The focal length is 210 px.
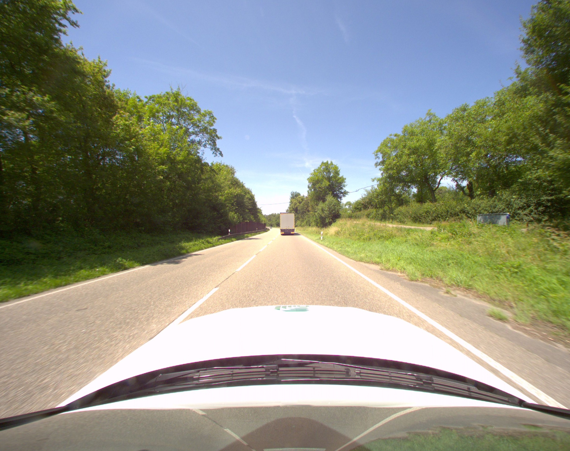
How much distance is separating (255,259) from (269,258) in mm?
694

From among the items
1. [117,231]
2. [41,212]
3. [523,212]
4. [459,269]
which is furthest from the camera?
[523,212]

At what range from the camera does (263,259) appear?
10128 millimetres

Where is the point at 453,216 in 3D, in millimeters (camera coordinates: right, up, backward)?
(15283, 714, -19753)

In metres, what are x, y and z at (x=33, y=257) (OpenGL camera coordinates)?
(-9.23, -1.18, -7.72)

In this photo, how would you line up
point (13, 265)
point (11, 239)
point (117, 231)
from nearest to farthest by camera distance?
point (13, 265) < point (11, 239) < point (117, 231)

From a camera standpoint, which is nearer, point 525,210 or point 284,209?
point 525,210

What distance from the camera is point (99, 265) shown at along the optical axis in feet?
25.6

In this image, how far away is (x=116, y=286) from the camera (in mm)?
5662

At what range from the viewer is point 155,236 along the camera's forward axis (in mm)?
16610

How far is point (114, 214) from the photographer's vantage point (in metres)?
13.6

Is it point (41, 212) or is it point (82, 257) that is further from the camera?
point (41, 212)

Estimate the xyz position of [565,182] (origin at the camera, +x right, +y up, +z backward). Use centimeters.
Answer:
(802, 120, -619)

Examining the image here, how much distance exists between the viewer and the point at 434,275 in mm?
6054

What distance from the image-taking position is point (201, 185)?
76.2 ft

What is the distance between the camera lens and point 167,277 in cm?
667

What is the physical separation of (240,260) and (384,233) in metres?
10.3

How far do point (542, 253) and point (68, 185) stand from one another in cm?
1859

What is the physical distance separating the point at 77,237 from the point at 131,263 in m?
5.11

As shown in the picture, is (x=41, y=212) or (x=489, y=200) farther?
(x=489, y=200)

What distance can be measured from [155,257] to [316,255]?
7.91 m

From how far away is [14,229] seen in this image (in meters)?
8.01

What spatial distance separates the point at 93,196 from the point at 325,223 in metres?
35.7
